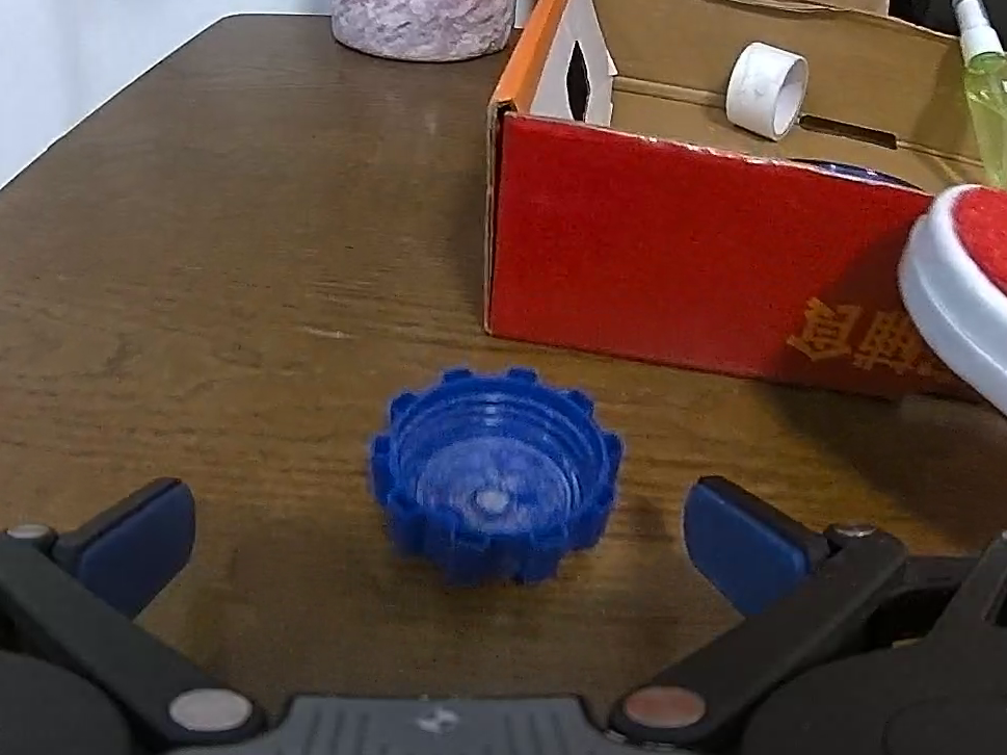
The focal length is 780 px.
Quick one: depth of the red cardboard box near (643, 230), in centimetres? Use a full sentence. The estimated depth of the red cardboard box near (643, 230) from the camera is 19.2 centimetres.
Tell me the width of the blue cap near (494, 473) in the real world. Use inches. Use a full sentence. Edge to edge, the blue cap near (494, 473) spans 2.1 inches.
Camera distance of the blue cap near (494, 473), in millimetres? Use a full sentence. Seen from the camera, the blue cap near (494, 473) lies at a depth of 168 millimetres.
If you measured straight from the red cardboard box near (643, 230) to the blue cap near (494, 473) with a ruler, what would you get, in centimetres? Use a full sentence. The distance of the red cardboard box near (643, 230) from the blue cap near (494, 473) is about 7.2 centimetres.
